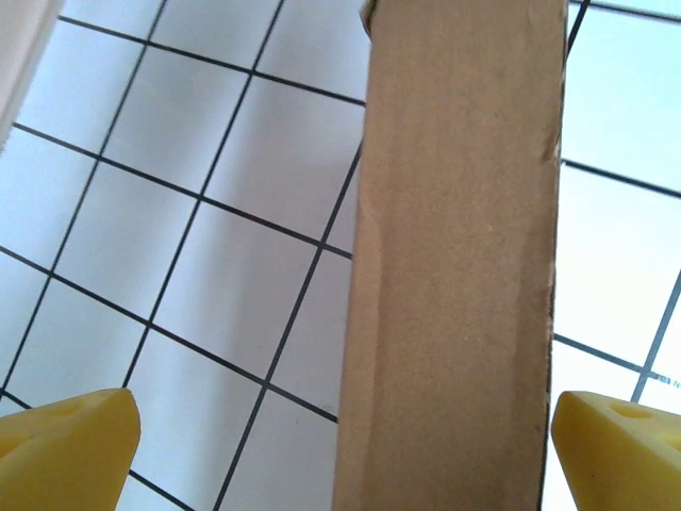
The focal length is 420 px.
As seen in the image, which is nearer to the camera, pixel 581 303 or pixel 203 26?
pixel 581 303

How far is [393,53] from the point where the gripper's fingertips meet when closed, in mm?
84

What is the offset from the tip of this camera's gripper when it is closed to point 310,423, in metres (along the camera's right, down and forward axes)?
(-0.020, 0.072, 0.176)

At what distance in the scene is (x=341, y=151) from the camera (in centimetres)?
28.6

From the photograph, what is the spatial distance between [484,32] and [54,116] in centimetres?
37.7

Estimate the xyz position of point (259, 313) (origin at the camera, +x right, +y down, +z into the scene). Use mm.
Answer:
(-54, 38, 287)

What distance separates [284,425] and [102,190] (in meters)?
0.228

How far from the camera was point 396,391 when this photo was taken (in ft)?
0.284

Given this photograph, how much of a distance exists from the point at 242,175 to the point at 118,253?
0.375ft

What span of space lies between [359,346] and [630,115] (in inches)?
9.80

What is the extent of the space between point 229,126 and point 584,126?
9.28 inches

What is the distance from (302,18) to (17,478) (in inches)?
12.57

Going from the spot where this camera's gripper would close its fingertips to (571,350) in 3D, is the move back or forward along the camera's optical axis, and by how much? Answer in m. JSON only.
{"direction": "forward", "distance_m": 0.144}

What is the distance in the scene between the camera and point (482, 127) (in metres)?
0.090

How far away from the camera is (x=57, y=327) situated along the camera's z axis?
324 mm

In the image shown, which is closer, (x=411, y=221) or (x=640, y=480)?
(x=640, y=480)

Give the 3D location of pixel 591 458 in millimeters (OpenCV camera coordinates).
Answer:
(50, 39, 82)

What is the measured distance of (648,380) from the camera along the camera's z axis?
22.7cm

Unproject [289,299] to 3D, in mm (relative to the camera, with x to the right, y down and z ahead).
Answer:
(-32, 28, 283)

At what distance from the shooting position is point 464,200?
0.291 feet

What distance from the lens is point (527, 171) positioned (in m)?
0.085

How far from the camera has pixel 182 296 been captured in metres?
0.301

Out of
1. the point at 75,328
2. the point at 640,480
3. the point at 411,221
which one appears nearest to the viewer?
the point at 640,480

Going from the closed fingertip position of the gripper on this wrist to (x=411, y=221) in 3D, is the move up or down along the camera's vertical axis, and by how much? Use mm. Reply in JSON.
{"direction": "up", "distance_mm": 42}

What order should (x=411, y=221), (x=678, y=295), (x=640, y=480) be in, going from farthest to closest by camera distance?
1. (x=678, y=295)
2. (x=411, y=221)
3. (x=640, y=480)

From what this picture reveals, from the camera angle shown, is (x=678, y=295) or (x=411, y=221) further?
(x=678, y=295)

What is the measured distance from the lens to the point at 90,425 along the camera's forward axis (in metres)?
0.078
